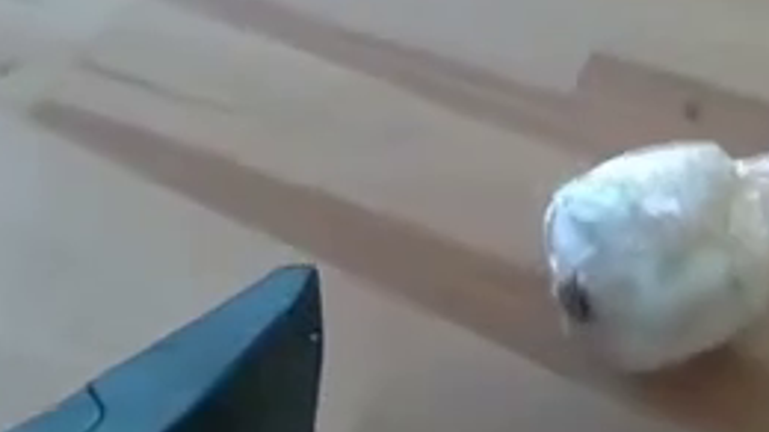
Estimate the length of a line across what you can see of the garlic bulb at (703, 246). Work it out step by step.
True span ≈ 3.5 cm
Opposite edges: (700, 142), (707, 349)
Apparent span = √((707 − 700)² + (349 − 142)²) = 207 px
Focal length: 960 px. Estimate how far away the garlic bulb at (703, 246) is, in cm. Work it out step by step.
Depth = focal length × true span ÷ apparent span = 960 × 3.5 ÷ 207 = 16.2 cm
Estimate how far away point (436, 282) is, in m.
0.194
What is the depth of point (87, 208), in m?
0.214
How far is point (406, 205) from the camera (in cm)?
20.4
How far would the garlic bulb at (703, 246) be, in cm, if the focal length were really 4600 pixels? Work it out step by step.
Depth = focal length × true span ÷ apparent span = 4600 × 3.5 ÷ 207 = 77.8 cm
